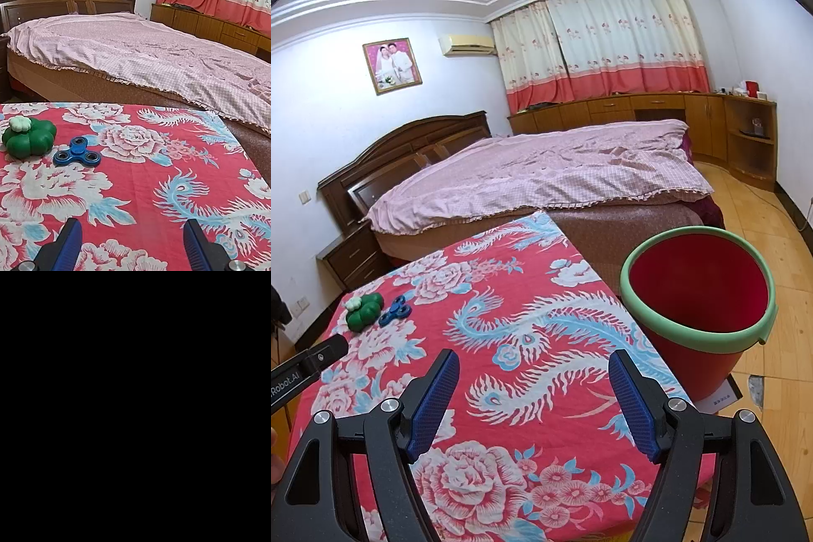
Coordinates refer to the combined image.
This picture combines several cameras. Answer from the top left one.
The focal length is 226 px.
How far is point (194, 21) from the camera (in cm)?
264.1
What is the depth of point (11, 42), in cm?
125.3
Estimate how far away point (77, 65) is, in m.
1.016
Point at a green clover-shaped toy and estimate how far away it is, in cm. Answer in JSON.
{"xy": [29, 141], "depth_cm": 32.0}
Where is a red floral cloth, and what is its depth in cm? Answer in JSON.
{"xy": [138, 179], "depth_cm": 32.5}
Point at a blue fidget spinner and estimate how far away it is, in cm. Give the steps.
Position in the image: (77, 152)
Endpoints: (59, 150), (97, 152)
Apparent size = √((97 - 59)² + (152 - 150)²) = 38 px
Real size ≈ 6.0 cm
Depth = focal length × real size / apparent size = 226 × 6.0 / 38 = 35.7 cm
